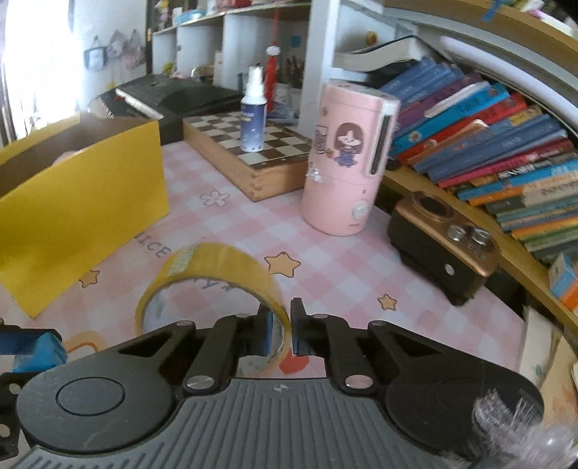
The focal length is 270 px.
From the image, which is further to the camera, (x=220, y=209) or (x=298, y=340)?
(x=220, y=209)

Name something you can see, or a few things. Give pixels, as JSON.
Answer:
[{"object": "yellow tape roll", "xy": [220, 267]}]

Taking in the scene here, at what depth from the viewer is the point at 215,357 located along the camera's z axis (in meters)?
0.067

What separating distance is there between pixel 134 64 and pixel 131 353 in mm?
2635

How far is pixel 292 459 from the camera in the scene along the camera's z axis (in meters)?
0.035

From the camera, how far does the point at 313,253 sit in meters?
0.279

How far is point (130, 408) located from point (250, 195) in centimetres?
31.2

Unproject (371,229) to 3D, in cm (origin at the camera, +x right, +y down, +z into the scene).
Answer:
(11.4, -1.3, 32.0)

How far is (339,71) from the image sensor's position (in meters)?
0.360

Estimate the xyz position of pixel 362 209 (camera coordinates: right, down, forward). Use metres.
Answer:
(0.089, -0.033, 0.279)

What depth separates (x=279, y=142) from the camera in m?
0.389

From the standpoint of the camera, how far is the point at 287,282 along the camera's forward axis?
246mm

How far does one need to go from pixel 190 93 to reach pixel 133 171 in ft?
1.643

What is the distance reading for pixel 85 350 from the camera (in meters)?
0.165

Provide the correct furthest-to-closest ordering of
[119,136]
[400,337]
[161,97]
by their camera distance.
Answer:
[161,97] → [119,136] → [400,337]

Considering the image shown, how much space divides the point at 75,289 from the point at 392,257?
13.30 inches

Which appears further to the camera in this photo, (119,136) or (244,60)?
(244,60)

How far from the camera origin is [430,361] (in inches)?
2.30
